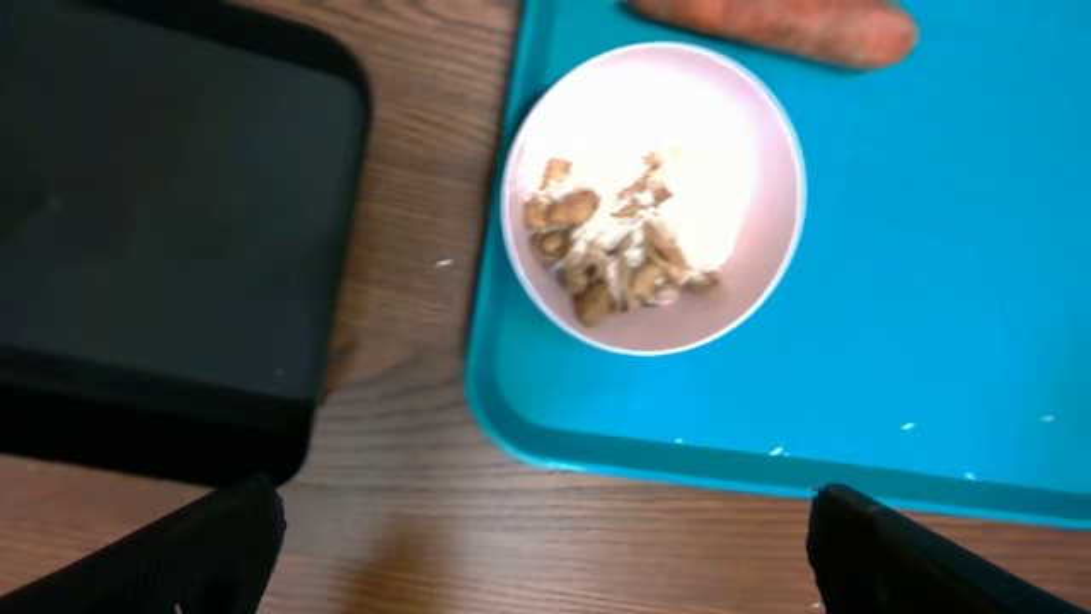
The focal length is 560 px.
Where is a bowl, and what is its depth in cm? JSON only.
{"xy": [657, 94], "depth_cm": 22.2}
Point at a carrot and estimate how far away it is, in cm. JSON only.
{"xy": [849, 33], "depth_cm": 23.0}
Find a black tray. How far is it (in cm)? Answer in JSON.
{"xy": [188, 104], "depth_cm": 22.7}
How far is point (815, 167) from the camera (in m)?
0.265
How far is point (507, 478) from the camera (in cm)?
28.5
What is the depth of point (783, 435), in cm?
29.5
